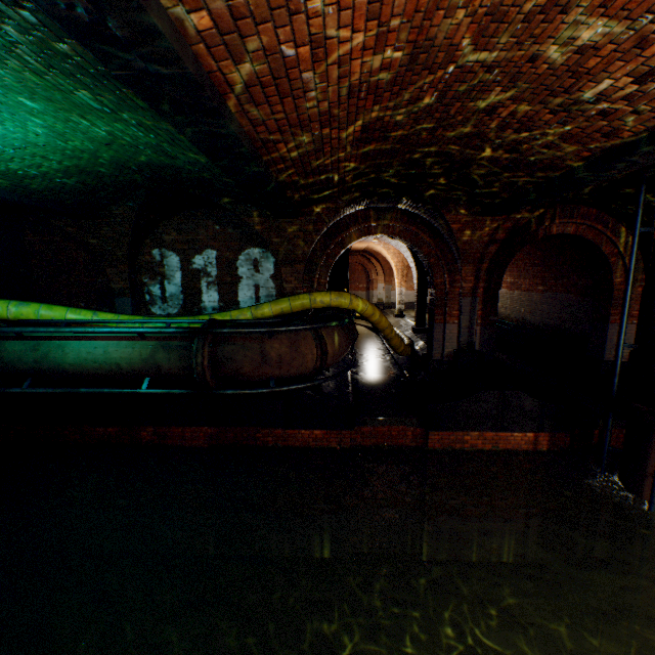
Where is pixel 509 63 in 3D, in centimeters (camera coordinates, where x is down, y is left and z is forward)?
(-237, -163, 294)

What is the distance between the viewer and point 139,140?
436cm

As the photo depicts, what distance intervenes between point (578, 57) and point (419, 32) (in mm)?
1461

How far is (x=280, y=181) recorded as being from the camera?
18.0 ft

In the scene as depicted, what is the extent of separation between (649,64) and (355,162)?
11.3ft

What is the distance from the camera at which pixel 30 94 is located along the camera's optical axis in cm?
338

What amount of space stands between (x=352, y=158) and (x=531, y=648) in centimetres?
1043

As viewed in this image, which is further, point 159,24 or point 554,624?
point 554,624

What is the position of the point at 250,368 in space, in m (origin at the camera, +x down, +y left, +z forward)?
(0.72, 1.34, 5.66)

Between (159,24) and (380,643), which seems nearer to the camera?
(159,24)

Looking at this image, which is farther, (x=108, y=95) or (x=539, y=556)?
(x=539, y=556)

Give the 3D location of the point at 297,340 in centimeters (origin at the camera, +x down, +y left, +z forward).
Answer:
(23, 55, 593)

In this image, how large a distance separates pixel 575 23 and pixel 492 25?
0.60 m

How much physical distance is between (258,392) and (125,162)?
4.46 m

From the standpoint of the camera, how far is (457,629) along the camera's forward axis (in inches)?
285

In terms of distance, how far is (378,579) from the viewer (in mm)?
8055

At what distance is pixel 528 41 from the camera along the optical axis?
266 cm

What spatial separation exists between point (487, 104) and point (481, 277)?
20.0 ft

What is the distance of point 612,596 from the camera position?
6.57 m

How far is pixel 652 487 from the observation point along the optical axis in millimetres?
5648

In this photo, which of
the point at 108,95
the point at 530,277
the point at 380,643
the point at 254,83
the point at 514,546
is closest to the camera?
the point at 254,83

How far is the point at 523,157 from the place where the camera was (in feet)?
15.8

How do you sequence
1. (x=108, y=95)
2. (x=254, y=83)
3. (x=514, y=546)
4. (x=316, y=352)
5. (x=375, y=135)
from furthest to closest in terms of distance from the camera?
(x=514, y=546) → (x=316, y=352) → (x=375, y=135) → (x=108, y=95) → (x=254, y=83)
